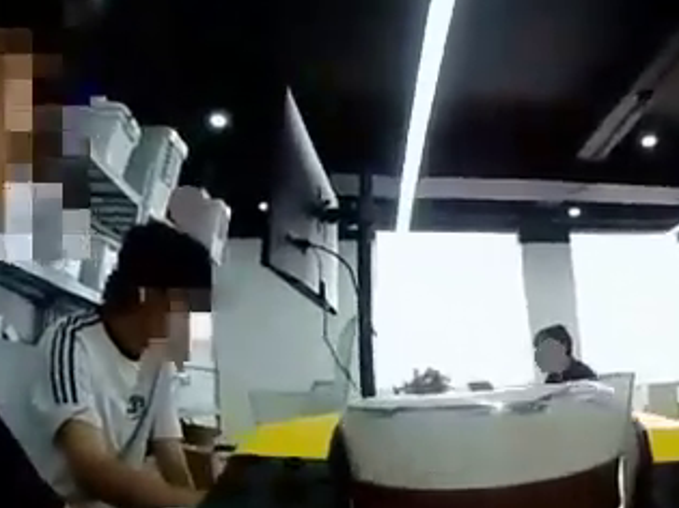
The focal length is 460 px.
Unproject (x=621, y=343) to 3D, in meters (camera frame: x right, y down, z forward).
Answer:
(2.842, 0.998, 3.995)

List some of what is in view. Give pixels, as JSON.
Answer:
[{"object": "cup lid", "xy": [488, 448]}]

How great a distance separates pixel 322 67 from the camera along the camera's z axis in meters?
2.817

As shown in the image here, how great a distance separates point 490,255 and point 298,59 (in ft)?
9.359

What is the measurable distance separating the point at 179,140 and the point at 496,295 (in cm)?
329.6

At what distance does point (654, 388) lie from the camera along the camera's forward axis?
3.353 meters

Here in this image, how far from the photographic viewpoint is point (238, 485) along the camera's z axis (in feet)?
0.285

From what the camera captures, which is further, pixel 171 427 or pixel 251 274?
pixel 251 274

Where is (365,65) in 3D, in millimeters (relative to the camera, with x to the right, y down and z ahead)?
(119, -1198, 2757)

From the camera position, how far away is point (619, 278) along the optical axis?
166.27 inches

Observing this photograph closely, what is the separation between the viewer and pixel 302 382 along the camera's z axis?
3.840m

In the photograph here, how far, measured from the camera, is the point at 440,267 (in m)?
4.535

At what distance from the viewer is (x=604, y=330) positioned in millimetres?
4076

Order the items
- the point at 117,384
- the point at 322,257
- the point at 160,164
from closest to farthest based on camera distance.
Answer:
the point at 117,384, the point at 322,257, the point at 160,164

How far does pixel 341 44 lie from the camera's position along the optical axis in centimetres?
259.4

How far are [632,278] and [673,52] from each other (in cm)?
285.9

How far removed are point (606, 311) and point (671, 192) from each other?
1447mm

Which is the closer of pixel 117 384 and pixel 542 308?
pixel 117 384
